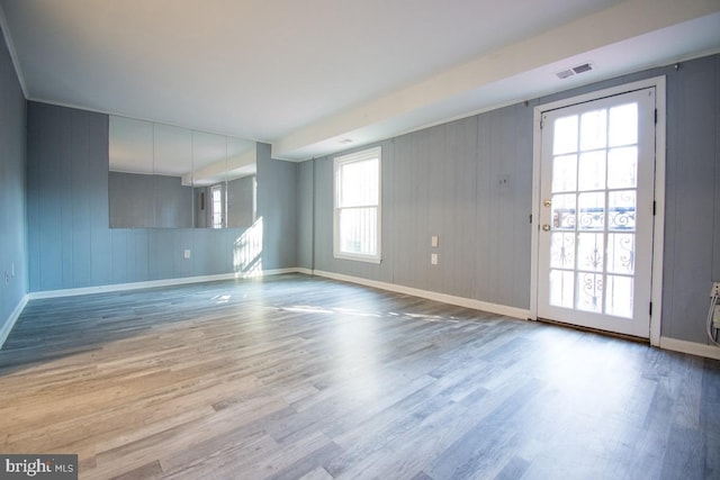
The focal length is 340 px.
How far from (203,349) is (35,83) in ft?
11.9

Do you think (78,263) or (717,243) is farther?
(78,263)

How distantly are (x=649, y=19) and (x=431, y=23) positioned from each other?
1437mm

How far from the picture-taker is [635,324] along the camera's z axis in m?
2.89

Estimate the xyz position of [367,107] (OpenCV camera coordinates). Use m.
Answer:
(0.09, -1.70, 4.32)

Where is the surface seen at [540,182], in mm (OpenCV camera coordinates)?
(1837, -584, 3426)

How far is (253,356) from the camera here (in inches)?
97.9

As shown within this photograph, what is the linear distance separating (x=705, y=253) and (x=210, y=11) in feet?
13.5

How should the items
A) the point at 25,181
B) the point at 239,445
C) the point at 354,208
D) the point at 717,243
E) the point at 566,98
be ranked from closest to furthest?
1. the point at 239,445
2. the point at 717,243
3. the point at 566,98
4. the point at 25,181
5. the point at 354,208

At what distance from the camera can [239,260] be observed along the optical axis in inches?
241

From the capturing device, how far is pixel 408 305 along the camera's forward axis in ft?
13.5

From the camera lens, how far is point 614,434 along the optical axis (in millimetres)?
1592

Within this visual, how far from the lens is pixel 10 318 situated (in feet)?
10.0

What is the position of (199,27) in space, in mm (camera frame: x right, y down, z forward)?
(-1260, -1672, 2646)

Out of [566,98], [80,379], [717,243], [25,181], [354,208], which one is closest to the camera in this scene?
[80,379]

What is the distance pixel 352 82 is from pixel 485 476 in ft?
11.8

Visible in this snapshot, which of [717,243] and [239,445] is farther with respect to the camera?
[717,243]

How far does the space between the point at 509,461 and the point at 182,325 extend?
2944mm

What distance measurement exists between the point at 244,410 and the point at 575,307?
3.06 meters

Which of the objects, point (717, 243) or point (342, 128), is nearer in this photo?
point (717, 243)

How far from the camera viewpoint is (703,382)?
2102 millimetres

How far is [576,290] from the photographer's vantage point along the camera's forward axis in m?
3.23

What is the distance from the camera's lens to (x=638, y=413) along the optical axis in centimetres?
177
